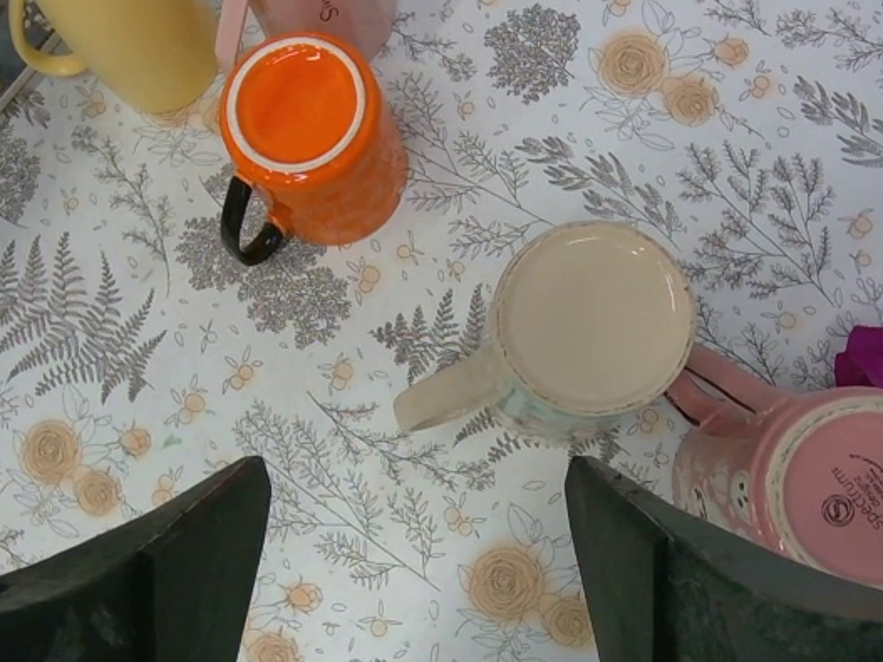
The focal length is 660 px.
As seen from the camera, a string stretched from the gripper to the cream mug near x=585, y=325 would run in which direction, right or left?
right
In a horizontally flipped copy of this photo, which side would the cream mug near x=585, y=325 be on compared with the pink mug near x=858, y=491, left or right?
right
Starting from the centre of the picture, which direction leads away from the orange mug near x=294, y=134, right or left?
right
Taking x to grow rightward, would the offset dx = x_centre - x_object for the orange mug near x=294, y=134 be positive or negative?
positive
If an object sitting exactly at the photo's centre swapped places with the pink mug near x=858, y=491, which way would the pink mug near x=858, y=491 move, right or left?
left
